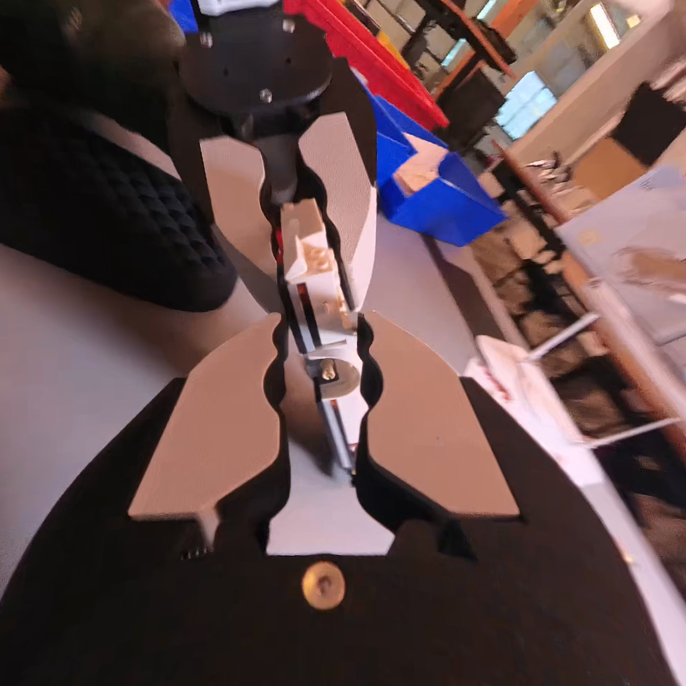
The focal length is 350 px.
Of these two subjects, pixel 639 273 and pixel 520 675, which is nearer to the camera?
pixel 520 675

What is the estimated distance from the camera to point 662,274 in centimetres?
42.1

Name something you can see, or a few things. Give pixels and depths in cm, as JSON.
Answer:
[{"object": "open instruction booklet", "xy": [653, 255], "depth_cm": 43.0}, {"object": "build", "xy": [324, 355], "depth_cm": 14.4}]

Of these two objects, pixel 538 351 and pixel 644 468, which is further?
pixel 644 468

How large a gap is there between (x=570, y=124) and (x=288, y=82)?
577.9 cm

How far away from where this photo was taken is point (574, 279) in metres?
0.475

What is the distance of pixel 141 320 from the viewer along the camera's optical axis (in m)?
0.221

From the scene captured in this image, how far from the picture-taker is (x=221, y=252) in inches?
10.74

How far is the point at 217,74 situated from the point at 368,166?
0.082m

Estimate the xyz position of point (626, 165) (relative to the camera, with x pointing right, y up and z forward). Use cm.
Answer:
(133.5, 84.9, 174.1)

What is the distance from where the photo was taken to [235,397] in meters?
0.086

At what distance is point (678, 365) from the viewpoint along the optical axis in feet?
1.273

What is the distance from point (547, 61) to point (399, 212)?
626.6cm

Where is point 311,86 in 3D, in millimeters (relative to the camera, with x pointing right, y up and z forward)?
(-16, 119, 160)

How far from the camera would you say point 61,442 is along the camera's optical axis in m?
0.162

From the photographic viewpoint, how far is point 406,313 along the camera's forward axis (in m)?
0.452

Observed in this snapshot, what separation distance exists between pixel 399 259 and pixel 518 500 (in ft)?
1.627

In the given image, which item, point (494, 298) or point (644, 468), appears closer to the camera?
point (494, 298)
